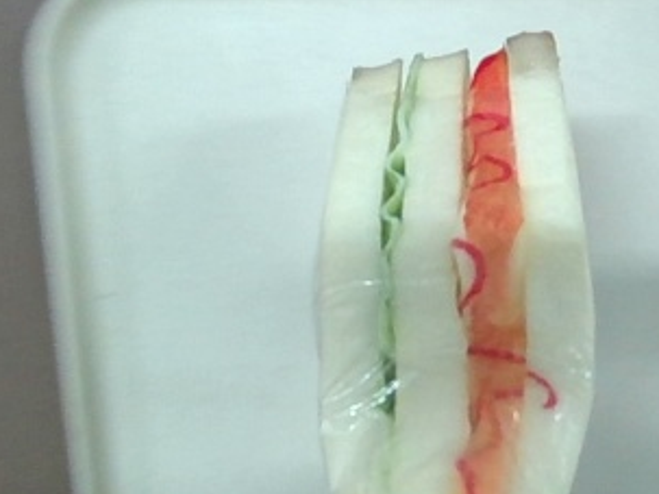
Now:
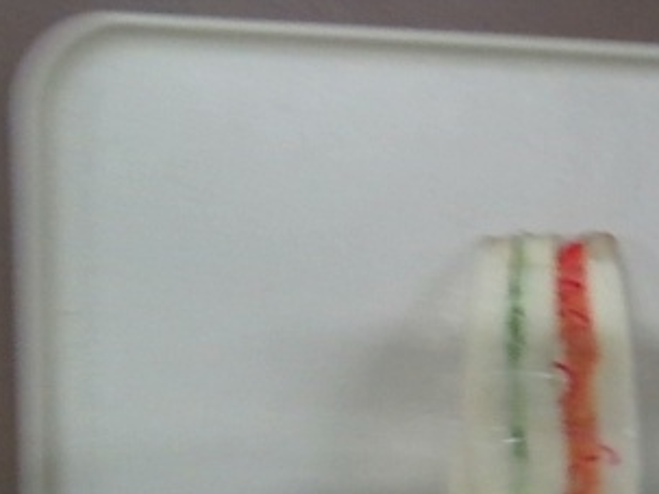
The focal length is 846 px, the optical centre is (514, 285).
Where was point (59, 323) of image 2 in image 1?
[96, 308]
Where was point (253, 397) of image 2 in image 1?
[310, 374]
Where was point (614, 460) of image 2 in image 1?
moved
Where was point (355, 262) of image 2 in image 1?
hidden
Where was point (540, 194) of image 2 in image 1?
[610, 134]
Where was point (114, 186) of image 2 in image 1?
[142, 154]
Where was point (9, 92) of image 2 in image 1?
[19, 58]
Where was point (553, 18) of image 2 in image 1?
out of view
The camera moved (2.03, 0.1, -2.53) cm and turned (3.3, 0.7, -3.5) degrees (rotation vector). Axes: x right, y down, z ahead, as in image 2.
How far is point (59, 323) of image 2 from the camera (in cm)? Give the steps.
In image 1: (96, 308)
Lens distortion: small
With the camera's turn undone = (96, 308) rotated by (-3.3, -0.7, 3.5) degrees = (80, 331)
Parallax in x = 80 − 59 = 21 px
Pixels from centre = 80 − 514 = -434 px
Depth = (focal length × move right − pixels from centre × move ahead) ÷ parallax = (846 × 2.03 − (-434) × (-2.53)) ÷ 21 = (1717.38 − 1098.02) ÷ 21 = 619.36 ÷ 21 = 29.5 cm
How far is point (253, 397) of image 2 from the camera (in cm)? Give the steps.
In image 1: (310, 374)
Lens distortion: small
With the camera's turn undone = (310, 374) rotated by (-3.3, -0.7, 3.5) degrees = (291, 411)
Parallax in x = 291 − 253 = 38 px
Pixels from centre = 291 − 514 = -223 px
Depth = (focal length × move right − pixels from centre × move ahead) ÷ parallax = (846 × 2.03 − (-223) × (-2.53)) ÷ 38 = (1717.38 − 564.19) ÷ 38 = 1153.19 ÷ 38 = 30.3 cm
